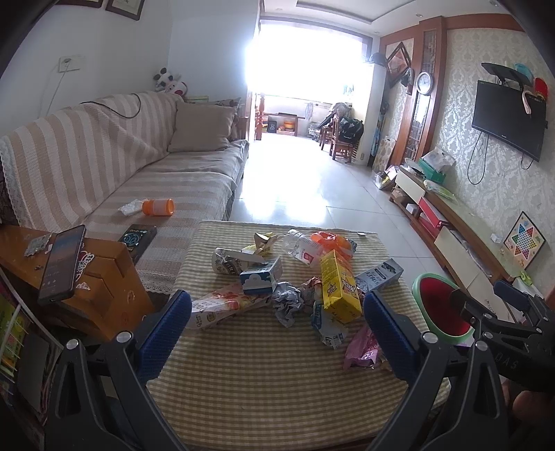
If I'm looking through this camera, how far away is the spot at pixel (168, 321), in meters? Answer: 0.08 m.
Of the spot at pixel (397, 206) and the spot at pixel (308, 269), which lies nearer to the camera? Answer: The spot at pixel (308, 269).
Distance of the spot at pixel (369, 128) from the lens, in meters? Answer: 2.73 m.
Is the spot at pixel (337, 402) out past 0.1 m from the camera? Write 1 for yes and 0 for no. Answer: 1
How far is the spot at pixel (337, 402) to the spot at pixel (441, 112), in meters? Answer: 2.54 m.
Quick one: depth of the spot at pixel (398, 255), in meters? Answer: 1.30 m.
